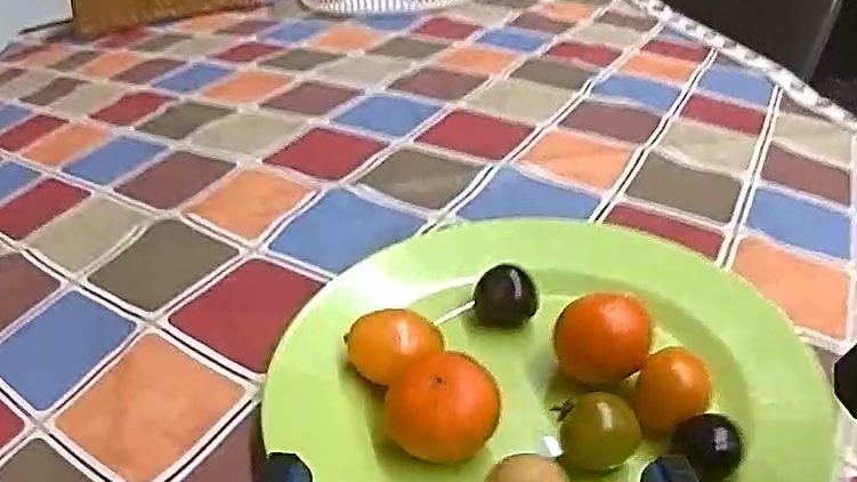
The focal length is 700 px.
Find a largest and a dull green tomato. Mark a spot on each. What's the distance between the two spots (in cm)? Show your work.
Largest: at (442, 406), depth ≈ 23.1 cm
Dull green tomato: at (601, 431), depth ≈ 23.3 cm
Difference in the image plane ≈ 5.5 cm
Depth difference = 23.3 − 23.1 = 0.2 cm
Distance = √(difference in the image plane² + depth difference²) = √(5.5² + 0.2²) = 5.5 cm
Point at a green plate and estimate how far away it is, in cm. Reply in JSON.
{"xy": [770, 383], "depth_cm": 26.3}
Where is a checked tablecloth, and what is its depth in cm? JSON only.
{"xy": [120, 153], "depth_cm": 47.0}
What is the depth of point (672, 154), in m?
0.46
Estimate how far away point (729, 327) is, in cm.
29.1
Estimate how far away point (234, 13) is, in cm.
80.1
